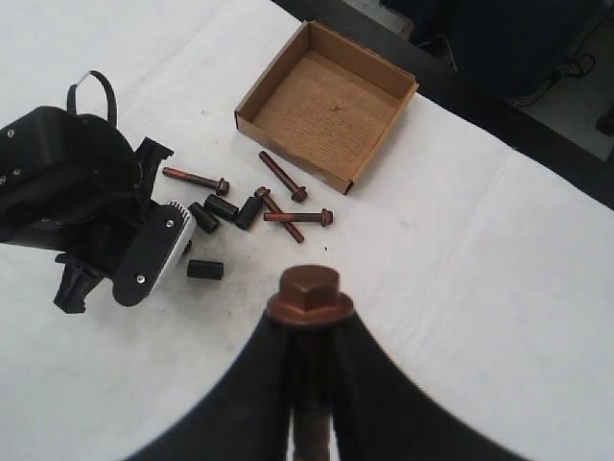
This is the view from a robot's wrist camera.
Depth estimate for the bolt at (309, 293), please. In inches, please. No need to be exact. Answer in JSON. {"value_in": 4}
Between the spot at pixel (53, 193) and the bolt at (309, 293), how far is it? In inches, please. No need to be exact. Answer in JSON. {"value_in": 9}
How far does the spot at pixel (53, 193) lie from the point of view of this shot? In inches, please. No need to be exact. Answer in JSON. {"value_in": 11}
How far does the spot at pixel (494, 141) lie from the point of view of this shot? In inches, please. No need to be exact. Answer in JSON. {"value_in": 22}
